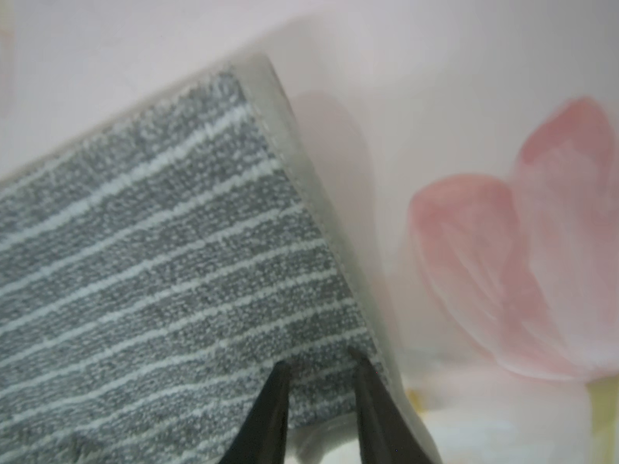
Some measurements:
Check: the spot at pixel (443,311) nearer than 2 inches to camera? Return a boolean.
False

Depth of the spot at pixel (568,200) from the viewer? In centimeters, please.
About 8.5 centimeters from the camera.

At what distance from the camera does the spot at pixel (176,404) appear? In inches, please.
About 4.4 inches.

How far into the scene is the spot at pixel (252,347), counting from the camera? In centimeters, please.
About 11.2 centimeters.

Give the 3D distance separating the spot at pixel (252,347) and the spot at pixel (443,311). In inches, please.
My estimate is 3.1 inches.

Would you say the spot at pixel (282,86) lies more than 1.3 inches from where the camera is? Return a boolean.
True

